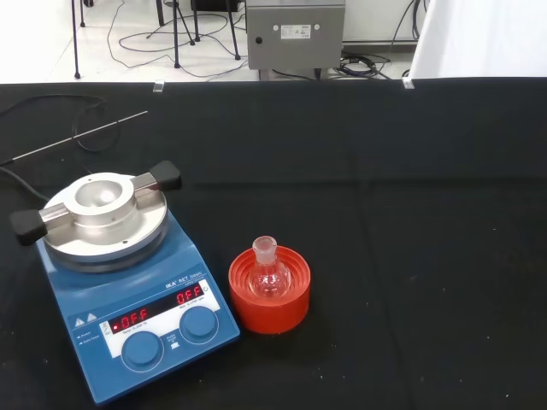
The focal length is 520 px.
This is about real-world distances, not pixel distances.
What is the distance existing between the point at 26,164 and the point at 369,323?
58.6 centimetres

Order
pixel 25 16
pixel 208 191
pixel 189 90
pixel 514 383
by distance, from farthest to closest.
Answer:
pixel 25 16, pixel 189 90, pixel 208 191, pixel 514 383

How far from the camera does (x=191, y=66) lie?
265.5 centimetres

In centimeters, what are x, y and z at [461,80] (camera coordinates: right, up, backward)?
(37.4, 25.4, -106.4)

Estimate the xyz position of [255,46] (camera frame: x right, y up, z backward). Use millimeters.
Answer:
(-89, 720, -2360)

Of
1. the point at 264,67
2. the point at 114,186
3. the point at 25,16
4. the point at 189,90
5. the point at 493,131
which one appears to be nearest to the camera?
the point at 114,186

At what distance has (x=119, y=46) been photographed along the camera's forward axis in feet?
9.135

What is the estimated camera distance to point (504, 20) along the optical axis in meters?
1.320

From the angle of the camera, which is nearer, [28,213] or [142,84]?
[28,213]

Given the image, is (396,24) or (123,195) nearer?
(123,195)

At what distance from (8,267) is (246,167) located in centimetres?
36.2

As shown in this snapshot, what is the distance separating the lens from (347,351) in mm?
578

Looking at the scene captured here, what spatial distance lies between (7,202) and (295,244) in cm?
42.3

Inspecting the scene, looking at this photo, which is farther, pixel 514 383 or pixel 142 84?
pixel 142 84

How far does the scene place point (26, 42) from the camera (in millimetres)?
2764

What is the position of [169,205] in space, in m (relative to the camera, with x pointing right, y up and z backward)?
(-0.154, 0.001, -0.760)

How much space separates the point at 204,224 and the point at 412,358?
326 mm

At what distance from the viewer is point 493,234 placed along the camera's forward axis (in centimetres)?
72.2

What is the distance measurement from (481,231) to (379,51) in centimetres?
217.4

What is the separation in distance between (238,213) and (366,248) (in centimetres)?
18.7

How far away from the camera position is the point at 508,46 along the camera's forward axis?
130.1 centimetres

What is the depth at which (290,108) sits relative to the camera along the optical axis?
0.976 metres

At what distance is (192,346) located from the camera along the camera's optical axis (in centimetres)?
54.5
